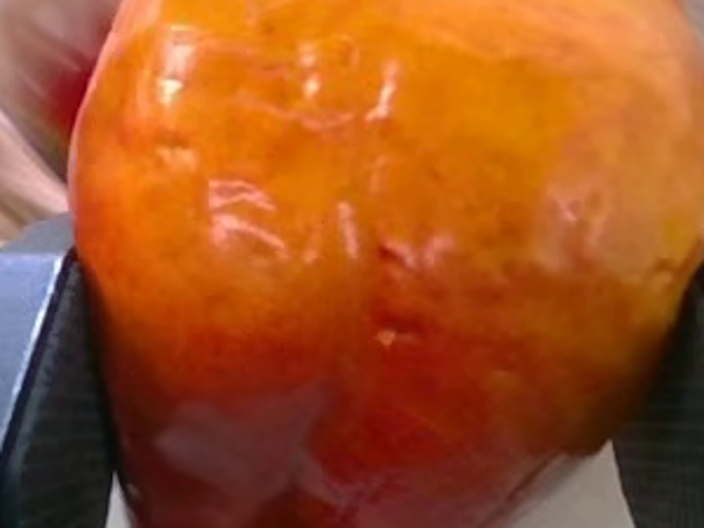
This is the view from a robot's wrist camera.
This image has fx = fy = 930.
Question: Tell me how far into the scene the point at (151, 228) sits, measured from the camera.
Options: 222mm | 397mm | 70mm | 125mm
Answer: 70mm

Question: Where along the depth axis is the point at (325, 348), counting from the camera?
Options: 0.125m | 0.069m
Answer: 0.069m

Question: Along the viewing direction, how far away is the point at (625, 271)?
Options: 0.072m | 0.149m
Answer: 0.072m

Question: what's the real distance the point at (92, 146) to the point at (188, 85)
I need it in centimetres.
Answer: 1.1cm

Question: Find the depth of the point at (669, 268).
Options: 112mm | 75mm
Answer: 75mm

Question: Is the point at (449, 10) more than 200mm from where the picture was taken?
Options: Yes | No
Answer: No

